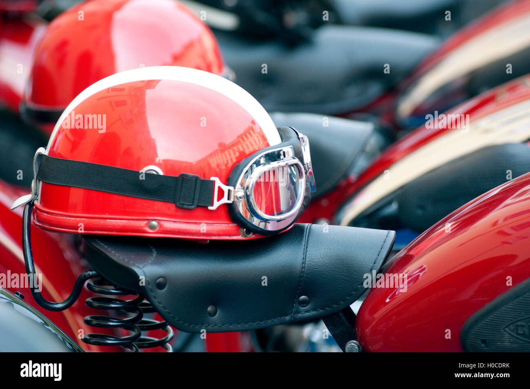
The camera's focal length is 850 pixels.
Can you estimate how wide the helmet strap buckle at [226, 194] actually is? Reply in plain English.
1.2 inches
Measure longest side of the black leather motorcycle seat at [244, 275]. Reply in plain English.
It measures roughly 11.0 inches.
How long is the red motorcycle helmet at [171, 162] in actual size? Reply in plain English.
I'd guess 11.0 inches.
